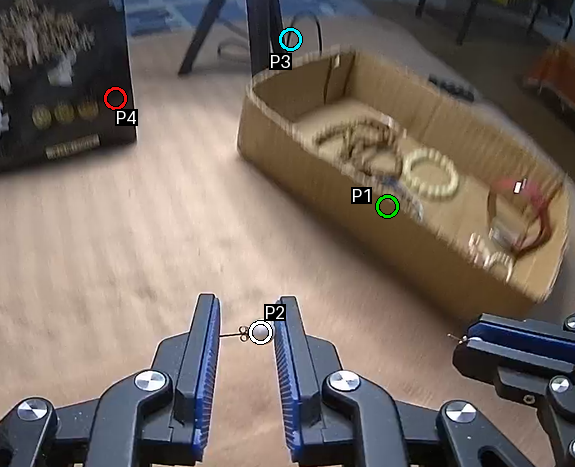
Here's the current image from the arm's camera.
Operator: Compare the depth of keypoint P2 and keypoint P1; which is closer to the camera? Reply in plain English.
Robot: Out of keypoint P2 and keypoint P1, closest to the camera is keypoint P2.
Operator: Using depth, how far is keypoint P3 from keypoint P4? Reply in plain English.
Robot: Between keypoint P3 and keypoint P4, the distance is 31.0 cm.
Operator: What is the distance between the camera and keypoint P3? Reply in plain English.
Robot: The estimated depth of keypoint P3 from the camera is 48.4 cm.
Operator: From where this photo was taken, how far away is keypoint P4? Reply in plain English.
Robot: The distance from the camera to keypoint P4 comes out to 26.2 cm.
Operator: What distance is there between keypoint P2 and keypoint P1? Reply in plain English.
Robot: The direct distance between keypoint P2 and keypoint P1 works out to 13.7 cm.
